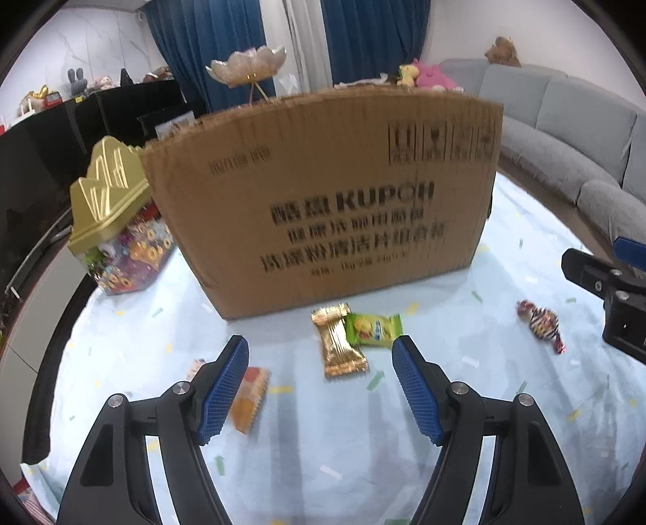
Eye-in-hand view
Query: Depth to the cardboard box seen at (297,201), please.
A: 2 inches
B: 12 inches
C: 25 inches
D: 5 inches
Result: D
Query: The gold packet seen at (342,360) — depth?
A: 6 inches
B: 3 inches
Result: A
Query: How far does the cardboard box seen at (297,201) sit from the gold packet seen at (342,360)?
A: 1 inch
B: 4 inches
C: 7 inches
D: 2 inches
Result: B
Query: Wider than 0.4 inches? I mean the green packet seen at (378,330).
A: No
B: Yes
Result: B
